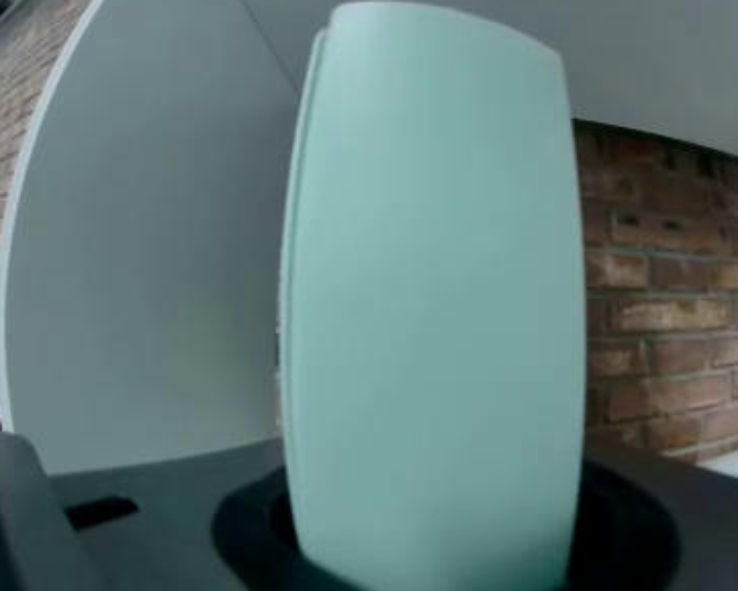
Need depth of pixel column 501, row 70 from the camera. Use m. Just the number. 0.052
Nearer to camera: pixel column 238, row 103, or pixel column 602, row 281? pixel column 238, row 103
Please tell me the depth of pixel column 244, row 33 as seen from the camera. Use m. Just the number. 0.203
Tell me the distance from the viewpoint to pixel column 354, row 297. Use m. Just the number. 0.054
